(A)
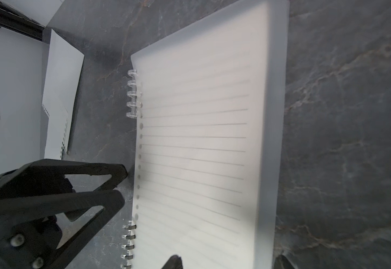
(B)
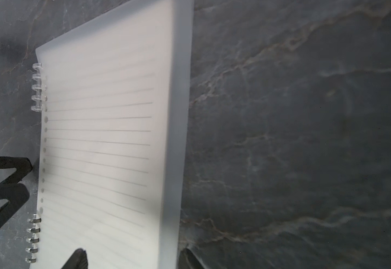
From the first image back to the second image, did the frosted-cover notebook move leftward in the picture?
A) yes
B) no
A)
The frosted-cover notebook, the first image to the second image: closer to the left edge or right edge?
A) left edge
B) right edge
A)
